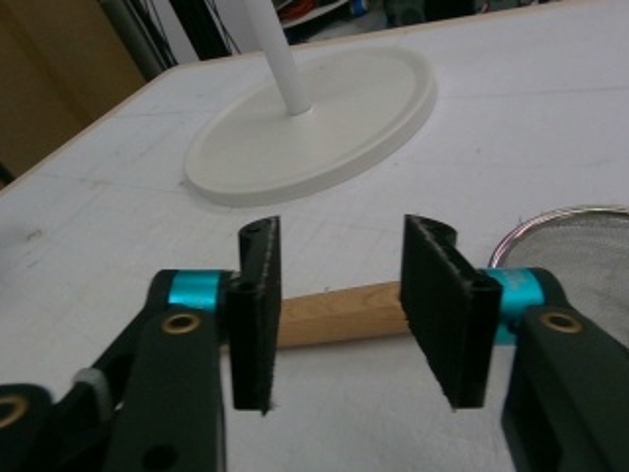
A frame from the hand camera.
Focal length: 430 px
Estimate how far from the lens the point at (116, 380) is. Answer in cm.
Approx. 6.6 cm
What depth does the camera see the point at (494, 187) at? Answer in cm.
Approx. 21.6 cm
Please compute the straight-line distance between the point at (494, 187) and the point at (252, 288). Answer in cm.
Approx. 17.9 cm
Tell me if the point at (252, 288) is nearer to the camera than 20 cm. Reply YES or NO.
YES
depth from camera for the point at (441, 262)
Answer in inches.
Approx. 3.2 in
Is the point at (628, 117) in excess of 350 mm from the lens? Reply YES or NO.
NO
